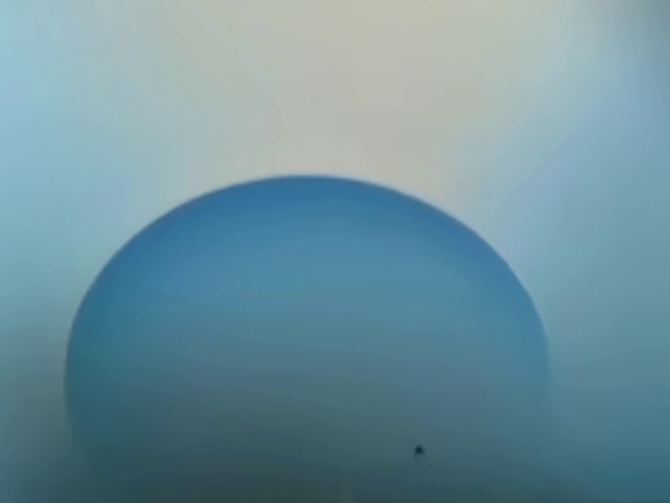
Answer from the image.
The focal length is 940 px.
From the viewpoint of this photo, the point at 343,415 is 80mm away.
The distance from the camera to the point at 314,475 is 82mm.
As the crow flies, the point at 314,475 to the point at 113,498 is 18mm.
